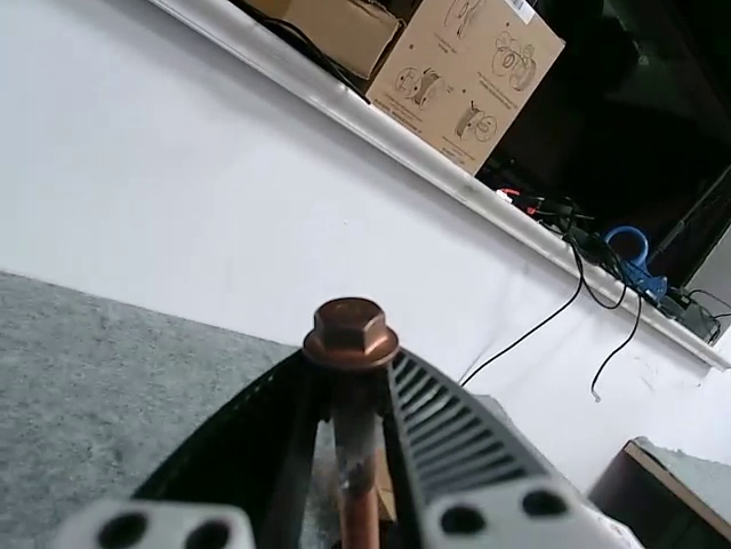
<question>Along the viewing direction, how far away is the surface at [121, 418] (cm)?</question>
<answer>32.7 centimetres, roughly.</answer>
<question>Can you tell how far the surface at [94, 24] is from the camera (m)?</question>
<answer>The depth is 0.355 metres.</answer>
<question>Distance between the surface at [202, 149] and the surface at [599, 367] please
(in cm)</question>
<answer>Around 79.1 centimetres, point to point.</answer>
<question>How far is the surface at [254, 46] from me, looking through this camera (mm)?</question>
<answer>Around 381 millimetres.</answer>
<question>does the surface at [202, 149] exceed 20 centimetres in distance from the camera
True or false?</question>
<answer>true</answer>
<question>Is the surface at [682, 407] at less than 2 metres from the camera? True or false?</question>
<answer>true</answer>
